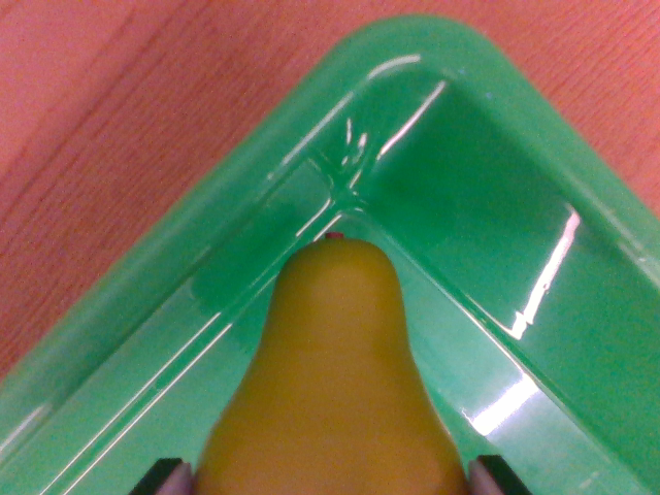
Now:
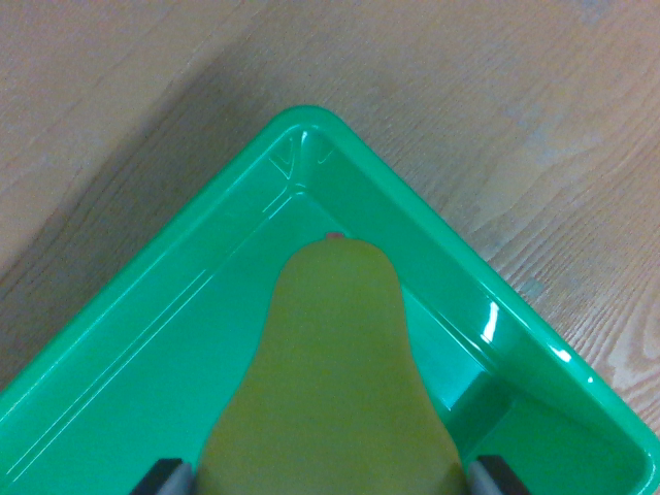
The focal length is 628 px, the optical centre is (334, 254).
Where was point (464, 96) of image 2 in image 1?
[633, 43]
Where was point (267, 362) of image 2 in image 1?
moved
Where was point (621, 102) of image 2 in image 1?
out of view
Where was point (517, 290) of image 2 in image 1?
out of view
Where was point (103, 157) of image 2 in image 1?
[11, 146]
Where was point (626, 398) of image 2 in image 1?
out of view
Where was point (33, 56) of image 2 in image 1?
out of view
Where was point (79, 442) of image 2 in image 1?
out of view
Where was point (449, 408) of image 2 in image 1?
out of view
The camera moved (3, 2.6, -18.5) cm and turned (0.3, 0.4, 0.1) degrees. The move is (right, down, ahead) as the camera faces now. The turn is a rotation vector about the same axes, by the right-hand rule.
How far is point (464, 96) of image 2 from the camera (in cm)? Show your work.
Match in image 1: (633, 43)
Lens distortion: small
Corrected for the turn = (633, 43) rotated by (-0.3, -0.4, -0.1) degrees = (627, 47)
Shift in x = 627 - 464 = 163 px
Pixels from centre = 627 - 334 = 293 px
Depth = (focal length * move right - pixels from centre * move ahead) / shift = (628 * 3 - 293 * (-18.5)) / 163 = (1884 - (-5420.5)) / 163 = 7304.5 / 163 = 44.8 cm
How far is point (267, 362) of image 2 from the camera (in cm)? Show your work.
Match in image 1: it moved, so can't triangulate
Depth by eye ~ 14.0 cm
